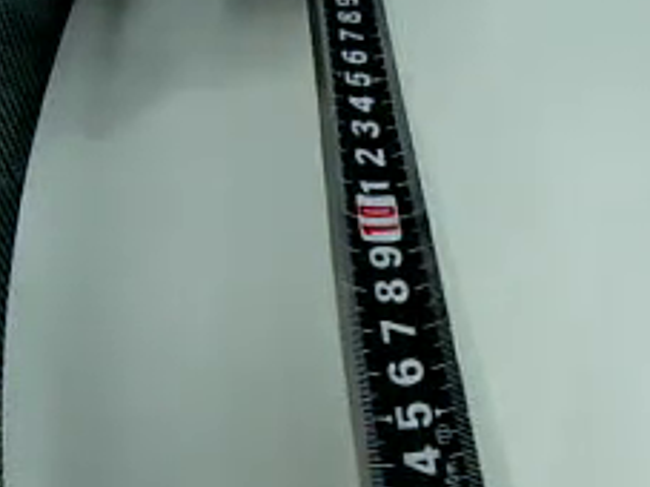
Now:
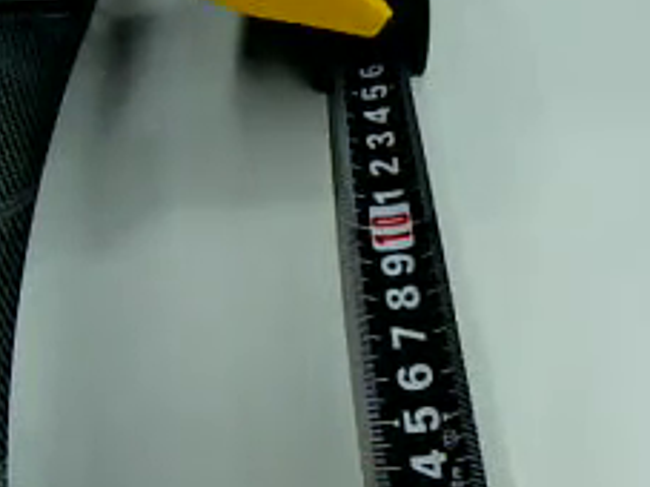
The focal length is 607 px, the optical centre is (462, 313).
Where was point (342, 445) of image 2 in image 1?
[310, 277]
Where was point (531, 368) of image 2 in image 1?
[484, 204]
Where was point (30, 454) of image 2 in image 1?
[25, 320]
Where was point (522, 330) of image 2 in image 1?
[477, 174]
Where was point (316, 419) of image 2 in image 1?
[288, 257]
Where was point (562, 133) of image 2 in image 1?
[516, 18]
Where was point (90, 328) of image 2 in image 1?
[87, 203]
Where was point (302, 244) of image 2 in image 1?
[281, 116]
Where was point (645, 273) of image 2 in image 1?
[591, 127]
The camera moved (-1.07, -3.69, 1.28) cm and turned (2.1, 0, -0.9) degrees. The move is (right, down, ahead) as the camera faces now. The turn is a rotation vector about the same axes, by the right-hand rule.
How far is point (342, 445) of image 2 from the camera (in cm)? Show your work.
In image 1: (310, 277)
Lens distortion: small
Corrected for the turn = (310, 277) rotated by (-2.1, 0, 0.9) degrees = (311, 297)
Disparity in y = 297 - 445 = -148 px
Pixels from centre = 297 - 313 = -16 px
Depth = (focal length * move down - pixels from centre * move ahead) / disparity = (607 * (-3.69) - (-16) * 1.28) / (-148) = (-2239.83 - (-20.48)) / (-148) = -2219.35 / (-148) = 15.0 cm
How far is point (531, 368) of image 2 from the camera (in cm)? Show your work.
In image 1: (484, 204)
Lens distortion: small
Corrected for the turn = (484, 204) rotated by (-2.1, 0, 0.9) degrees = (485, 227)
Disparity in y = 227 - 368 = -141 px
Pixels from centre = 227 - 313 = -86 px
Depth = (focal length * move down - pixels from centre * move ahead) / disparity = (607 * (-3.69) - (-86) * 1.28) / (-141) = (-2239.83 - (-110.08)) / (-141) = -2129.75 / (-141) = 15.1 cm
